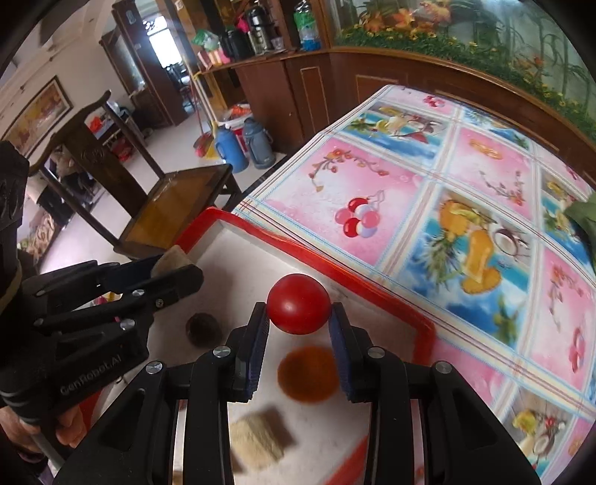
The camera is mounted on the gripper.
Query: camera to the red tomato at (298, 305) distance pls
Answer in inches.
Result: 4.1
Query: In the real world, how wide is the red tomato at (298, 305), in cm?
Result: 3.2
